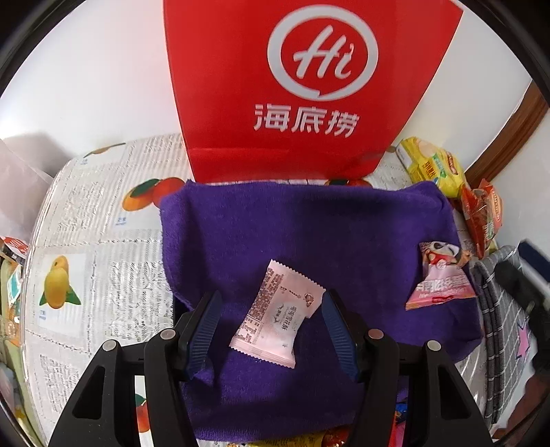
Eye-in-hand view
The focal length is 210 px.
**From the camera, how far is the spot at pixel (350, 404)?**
Approx. 13.6 centimetres

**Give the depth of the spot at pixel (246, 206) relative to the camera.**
Approx. 19.0 centimetres

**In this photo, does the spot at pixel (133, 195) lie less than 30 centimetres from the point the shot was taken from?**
Yes

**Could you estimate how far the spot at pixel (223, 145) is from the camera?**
Approx. 18.5 centimetres

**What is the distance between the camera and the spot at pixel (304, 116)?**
Approx. 15.8 centimetres

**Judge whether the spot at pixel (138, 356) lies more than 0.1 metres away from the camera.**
No

